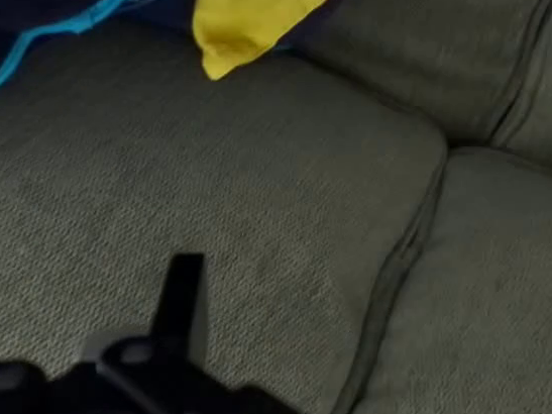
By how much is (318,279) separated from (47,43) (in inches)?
9.06

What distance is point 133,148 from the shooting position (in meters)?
0.442

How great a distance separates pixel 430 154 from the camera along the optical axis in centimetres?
53.6

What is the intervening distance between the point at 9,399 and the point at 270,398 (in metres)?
0.036

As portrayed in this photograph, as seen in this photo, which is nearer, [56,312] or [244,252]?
[56,312]

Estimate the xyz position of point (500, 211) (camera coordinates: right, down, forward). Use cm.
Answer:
(15.5, 0.3, 51.6)

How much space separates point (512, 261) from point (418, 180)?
82 millimetres

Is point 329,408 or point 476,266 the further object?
point 476,266

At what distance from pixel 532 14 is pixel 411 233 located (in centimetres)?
18.3

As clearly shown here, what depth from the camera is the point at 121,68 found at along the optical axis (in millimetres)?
473

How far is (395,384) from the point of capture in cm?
45.5

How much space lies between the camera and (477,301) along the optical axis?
473 mm

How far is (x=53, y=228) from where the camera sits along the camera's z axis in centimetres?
40.7

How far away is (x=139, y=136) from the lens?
0.447 m

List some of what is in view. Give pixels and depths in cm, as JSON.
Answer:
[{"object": "couch", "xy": [93, 159], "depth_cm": 43.2}]

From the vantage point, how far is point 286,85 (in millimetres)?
508

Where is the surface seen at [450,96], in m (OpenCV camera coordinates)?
(0.132, -0.084, 0.561)
